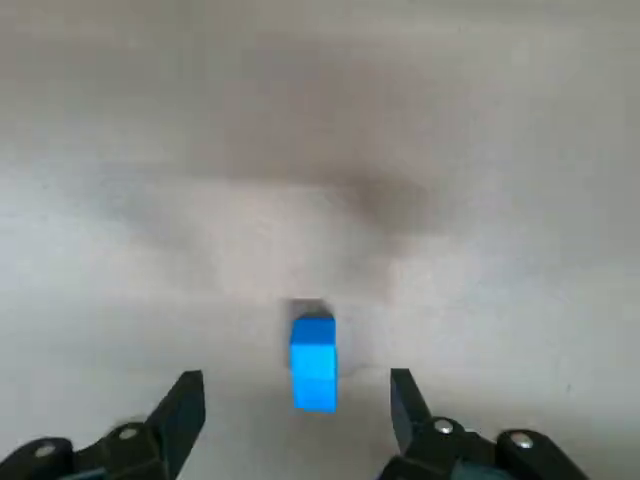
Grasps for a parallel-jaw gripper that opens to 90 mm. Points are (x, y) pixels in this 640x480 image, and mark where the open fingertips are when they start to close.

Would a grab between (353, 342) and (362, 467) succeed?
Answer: No

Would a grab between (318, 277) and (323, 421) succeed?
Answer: Yes

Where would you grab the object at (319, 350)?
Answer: [[273, 355], [359, 357]]

